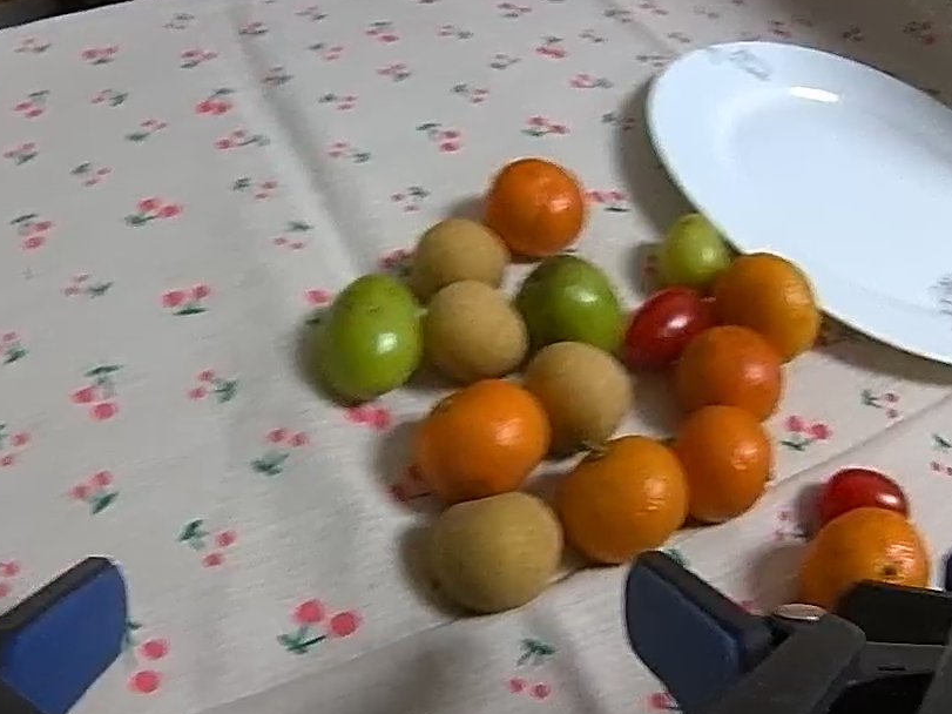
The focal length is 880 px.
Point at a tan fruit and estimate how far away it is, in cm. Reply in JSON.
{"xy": [494, 552], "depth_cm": 19.1}
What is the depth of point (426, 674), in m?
0.189
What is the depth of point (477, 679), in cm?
18.9
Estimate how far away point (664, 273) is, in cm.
27.2
